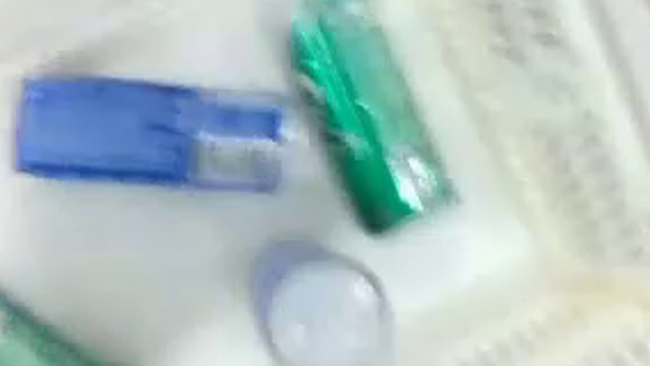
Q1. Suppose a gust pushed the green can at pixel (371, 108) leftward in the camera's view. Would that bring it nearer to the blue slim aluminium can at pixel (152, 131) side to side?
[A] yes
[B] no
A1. A

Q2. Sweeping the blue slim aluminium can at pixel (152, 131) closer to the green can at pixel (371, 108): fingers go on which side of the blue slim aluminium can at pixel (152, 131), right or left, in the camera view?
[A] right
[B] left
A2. B

